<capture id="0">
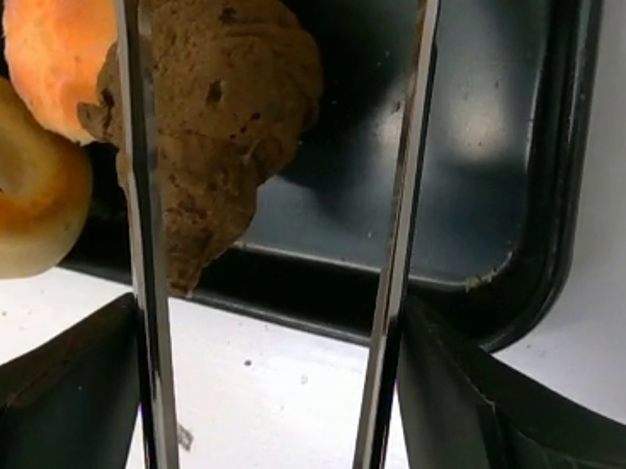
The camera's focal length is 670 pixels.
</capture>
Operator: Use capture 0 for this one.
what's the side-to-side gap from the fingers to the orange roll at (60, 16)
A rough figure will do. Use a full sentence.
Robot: Seen from the wrist camera, the orange roll at (60, 16) is offset from the fingertips by 3 inches to the left.
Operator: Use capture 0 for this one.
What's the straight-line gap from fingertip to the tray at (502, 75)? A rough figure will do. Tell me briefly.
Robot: Distance from the fingertips to the tray at (502, 75): 4 inches.
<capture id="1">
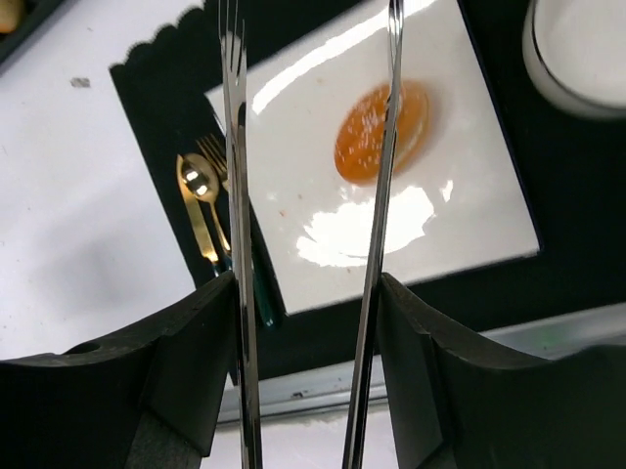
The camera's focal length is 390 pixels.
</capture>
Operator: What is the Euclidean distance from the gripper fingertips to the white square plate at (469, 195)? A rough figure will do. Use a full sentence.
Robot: The gap between the jaw tips and the white square plate at (469, 195) is about 7 inches.
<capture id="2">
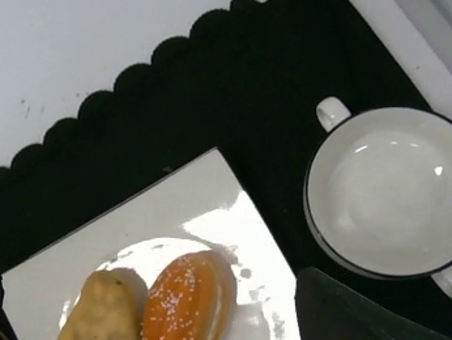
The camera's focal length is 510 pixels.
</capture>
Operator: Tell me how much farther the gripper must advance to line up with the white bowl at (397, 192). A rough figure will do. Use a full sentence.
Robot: The remaining forward travel before the fingers are even with the white bowl at (397, 192) is 6 inches.
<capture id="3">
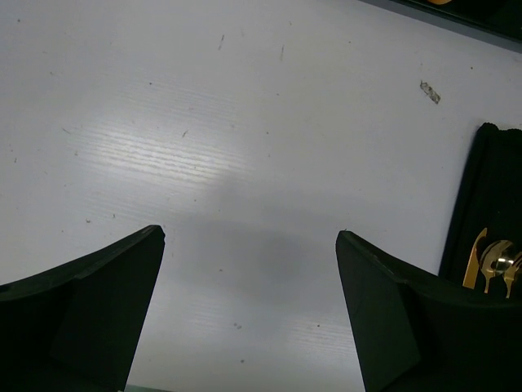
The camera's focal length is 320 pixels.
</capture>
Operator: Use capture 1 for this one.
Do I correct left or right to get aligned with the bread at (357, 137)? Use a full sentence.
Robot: In the photo, the bread at (357, 137) is found to the right of the gripper.
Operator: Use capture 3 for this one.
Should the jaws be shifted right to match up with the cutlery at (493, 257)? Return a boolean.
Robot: True
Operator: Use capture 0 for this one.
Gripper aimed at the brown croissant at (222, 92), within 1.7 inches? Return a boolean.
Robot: True
